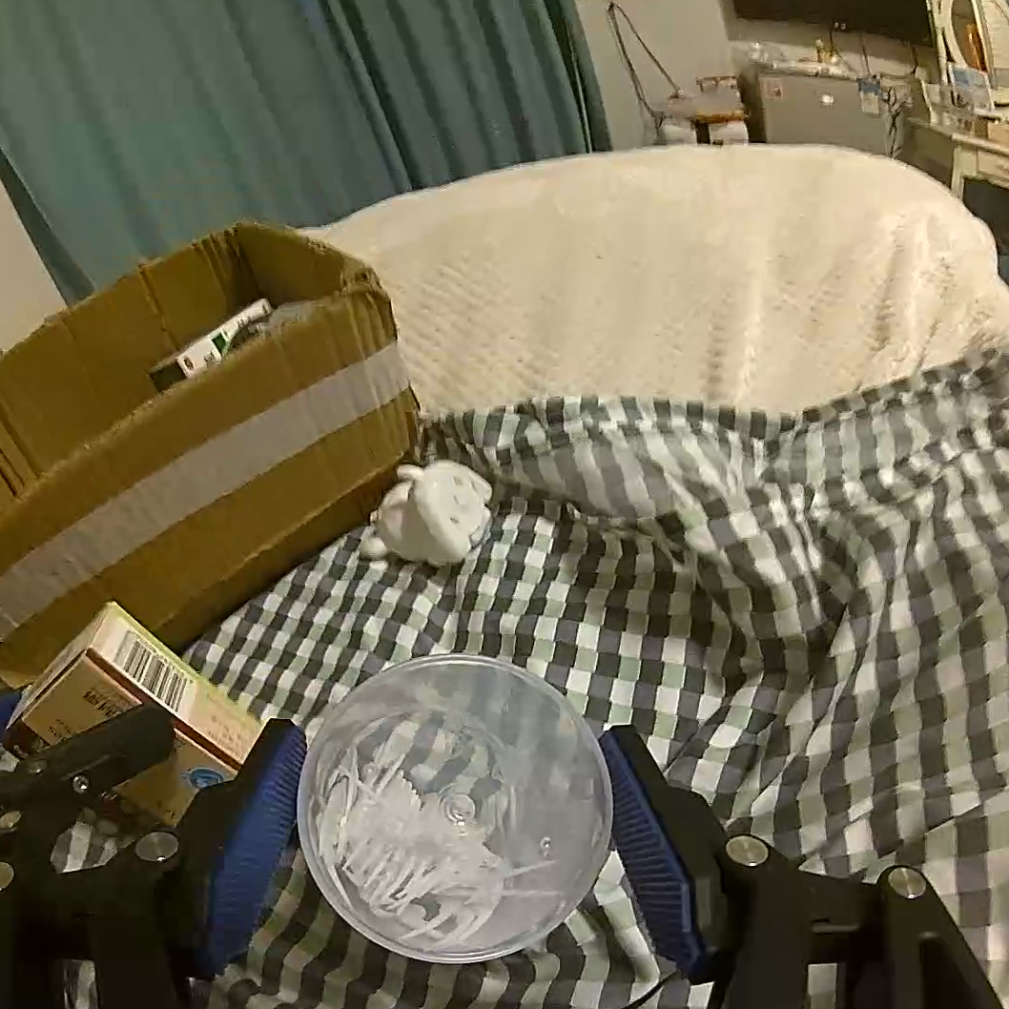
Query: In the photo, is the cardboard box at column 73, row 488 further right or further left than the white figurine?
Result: left
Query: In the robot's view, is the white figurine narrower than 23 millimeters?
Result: no
